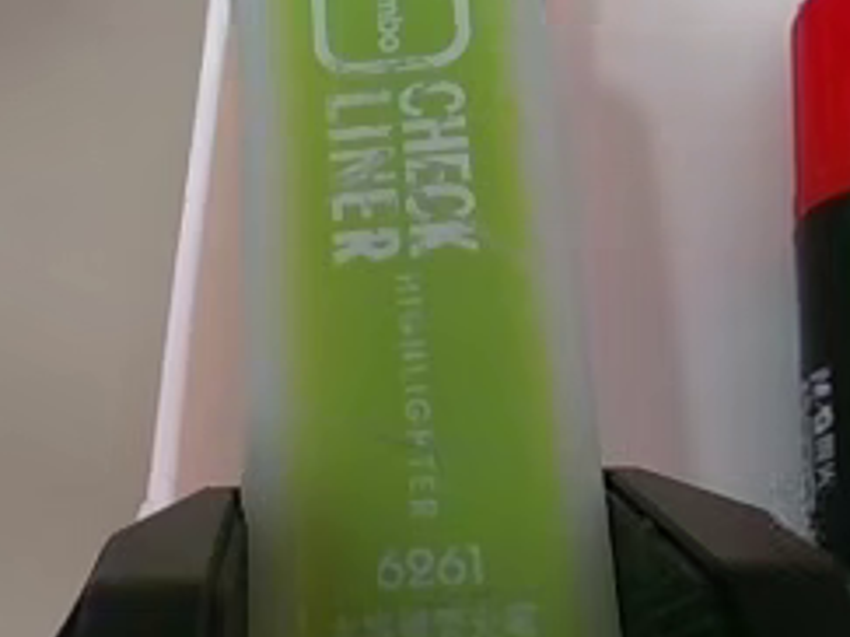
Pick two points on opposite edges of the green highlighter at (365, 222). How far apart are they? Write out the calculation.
True size ~ 2.3 cm
Edges: (244, 227), (555, 216)
Size in pixels = sqrt((555 - 244)**2 + (227 - 216)**2) = 311 px
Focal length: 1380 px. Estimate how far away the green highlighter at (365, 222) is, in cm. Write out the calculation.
Depth = focal length * true size / size in pixels = 1380 * 2.3 / 311 = 10.2 cm
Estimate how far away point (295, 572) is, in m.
0.092
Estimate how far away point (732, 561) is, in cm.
7.7
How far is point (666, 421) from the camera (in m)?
0.160
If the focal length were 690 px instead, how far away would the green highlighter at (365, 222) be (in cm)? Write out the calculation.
Depth = focal length * true size / size in pixels = 690 * 2.3 / 311 = 5.1 cm
